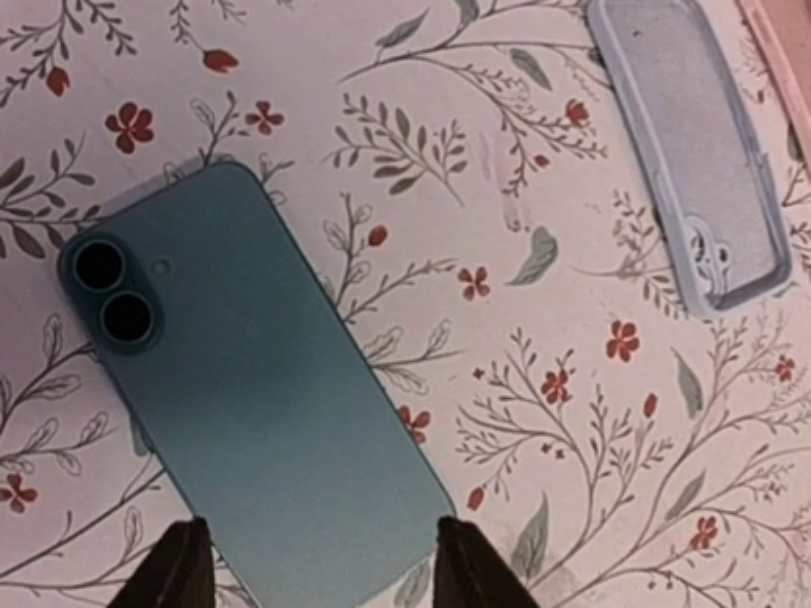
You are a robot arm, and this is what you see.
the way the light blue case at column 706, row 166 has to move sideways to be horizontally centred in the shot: left.
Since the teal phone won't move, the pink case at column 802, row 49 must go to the left in the image to meet it.
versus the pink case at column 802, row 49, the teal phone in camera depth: closer
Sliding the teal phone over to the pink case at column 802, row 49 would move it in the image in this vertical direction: up.
